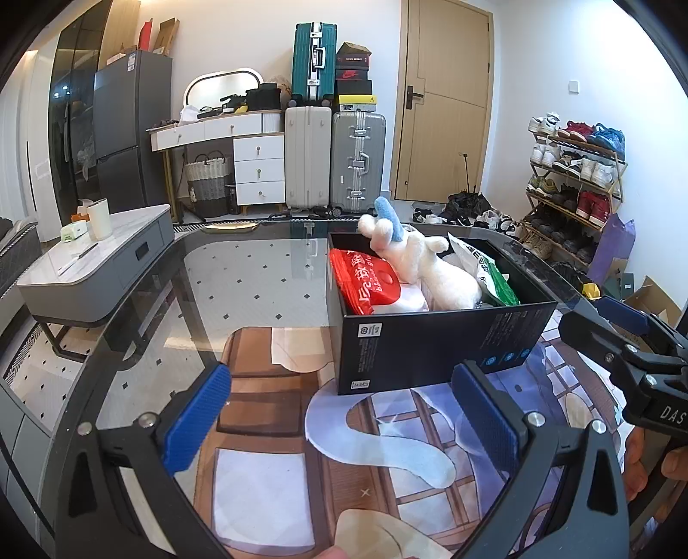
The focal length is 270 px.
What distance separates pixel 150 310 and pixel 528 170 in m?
2.320

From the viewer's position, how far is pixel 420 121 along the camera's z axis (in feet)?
6.079

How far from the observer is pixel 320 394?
0.584ft

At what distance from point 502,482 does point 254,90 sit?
195.0 cm

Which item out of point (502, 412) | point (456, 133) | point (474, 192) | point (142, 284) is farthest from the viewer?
point (474, 192)

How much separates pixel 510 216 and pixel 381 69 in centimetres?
155.3

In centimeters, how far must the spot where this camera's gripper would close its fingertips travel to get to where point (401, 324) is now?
4.0

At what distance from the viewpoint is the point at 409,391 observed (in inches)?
7.17

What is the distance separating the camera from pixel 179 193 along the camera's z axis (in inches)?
69.81

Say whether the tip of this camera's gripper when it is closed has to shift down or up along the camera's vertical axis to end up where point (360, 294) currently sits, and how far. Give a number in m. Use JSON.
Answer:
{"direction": "up", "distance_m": 0.030}

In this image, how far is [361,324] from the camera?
143 mm

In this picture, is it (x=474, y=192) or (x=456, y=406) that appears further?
(x=474, y=192)

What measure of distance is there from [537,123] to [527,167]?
0.510 metres

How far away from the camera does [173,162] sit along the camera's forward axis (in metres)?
1.675

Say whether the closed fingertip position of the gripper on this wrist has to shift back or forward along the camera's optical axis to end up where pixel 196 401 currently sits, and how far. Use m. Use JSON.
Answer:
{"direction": "back", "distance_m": 0.057}

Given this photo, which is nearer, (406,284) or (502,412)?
(502,412)

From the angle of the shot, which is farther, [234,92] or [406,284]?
[234,92]

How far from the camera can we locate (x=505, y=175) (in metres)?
1.845

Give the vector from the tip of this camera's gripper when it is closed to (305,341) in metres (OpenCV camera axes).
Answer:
(-0.031, 0.013, 0.092)

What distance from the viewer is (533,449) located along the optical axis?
0.045 metres

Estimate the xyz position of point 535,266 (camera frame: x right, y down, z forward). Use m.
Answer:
(0.382, -0.038, 0.420)

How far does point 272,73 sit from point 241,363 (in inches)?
84.28

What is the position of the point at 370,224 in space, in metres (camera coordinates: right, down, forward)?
(0.018, -0.039, 0.167)

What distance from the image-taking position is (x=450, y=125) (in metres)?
1.876

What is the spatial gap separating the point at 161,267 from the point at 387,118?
2.104m

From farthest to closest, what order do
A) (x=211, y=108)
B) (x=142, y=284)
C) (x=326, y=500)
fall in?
(x=211, y=108), (x=142, y=284), (x=326, y=500)

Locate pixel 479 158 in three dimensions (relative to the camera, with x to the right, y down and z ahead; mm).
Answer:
(1301, -1209, 2046)
